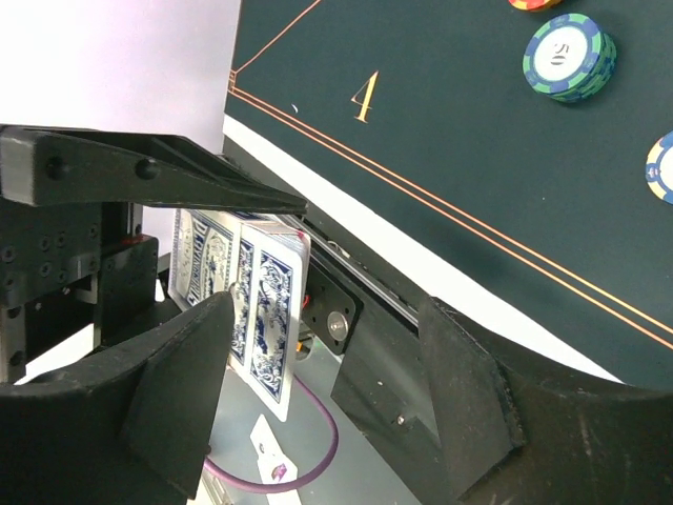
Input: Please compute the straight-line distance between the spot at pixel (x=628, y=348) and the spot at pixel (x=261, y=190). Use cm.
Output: ~22.0 centimetres.
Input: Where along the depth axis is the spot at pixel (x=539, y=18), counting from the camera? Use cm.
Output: ~25.1 centimetres.
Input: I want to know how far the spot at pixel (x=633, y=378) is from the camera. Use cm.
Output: ~23.1 centimetres.
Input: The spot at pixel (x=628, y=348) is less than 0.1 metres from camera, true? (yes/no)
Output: No.
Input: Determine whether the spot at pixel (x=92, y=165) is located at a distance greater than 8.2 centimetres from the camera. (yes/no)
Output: Yes.
